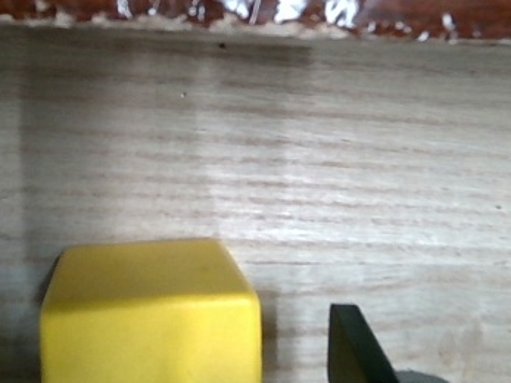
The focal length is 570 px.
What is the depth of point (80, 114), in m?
0.170
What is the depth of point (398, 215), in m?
0.185
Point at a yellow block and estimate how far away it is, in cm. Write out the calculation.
Pixel: (149, 324)
Opposite edges: (41, 350), (259, 350)
Size in pixels = 259 - 41 = 218 px
True size ~ 4.8 cm
Distance = focal length * true size / size in pixels = 570 * 4.8 / 218 = 12.6 cm
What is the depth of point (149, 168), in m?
0.173
